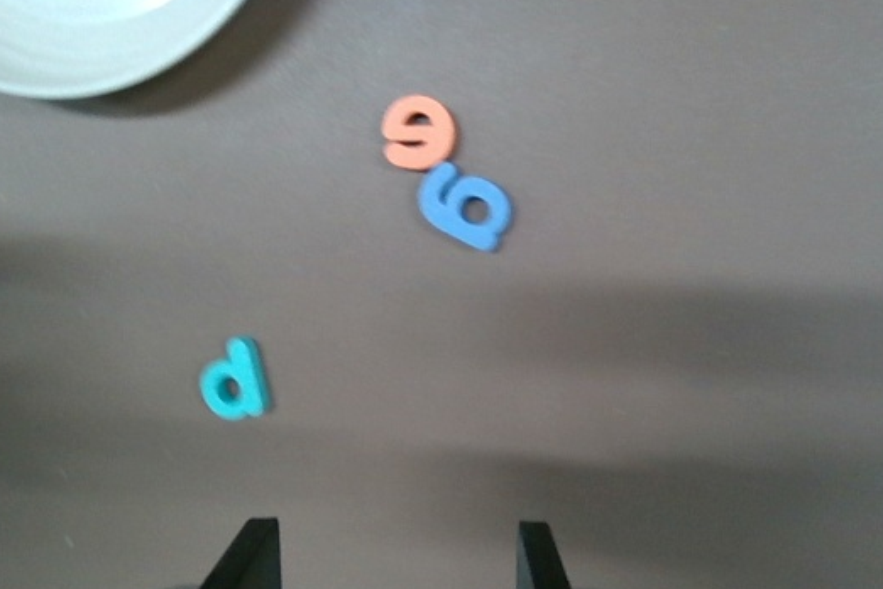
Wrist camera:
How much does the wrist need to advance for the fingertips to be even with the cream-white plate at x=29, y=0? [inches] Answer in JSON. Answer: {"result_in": 4.1}
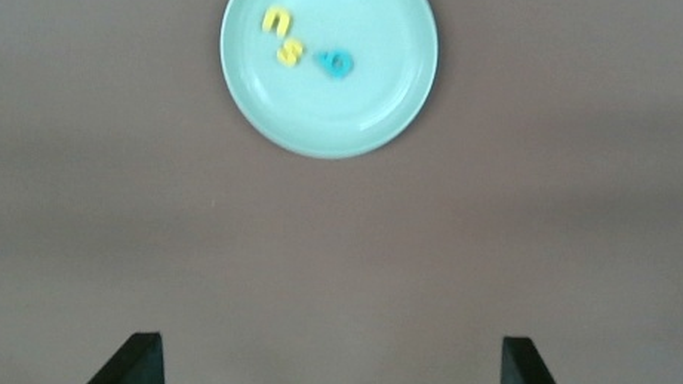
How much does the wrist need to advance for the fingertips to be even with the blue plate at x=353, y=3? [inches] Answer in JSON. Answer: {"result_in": 15.1}
